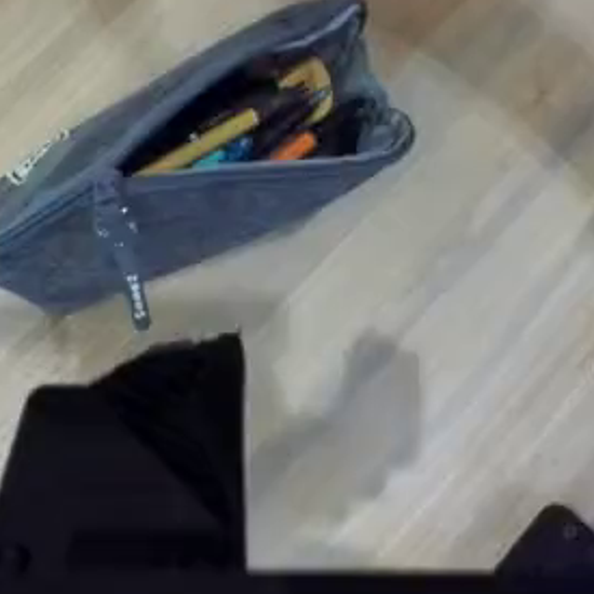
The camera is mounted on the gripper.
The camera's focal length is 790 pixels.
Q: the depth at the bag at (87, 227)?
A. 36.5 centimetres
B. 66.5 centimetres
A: A. 36.5 centimetres
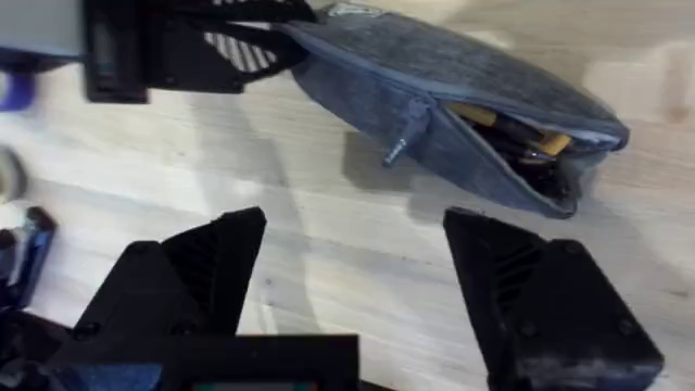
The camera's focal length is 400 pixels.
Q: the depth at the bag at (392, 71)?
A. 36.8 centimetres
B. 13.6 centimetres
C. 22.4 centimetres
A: C. 22.4 centimetres
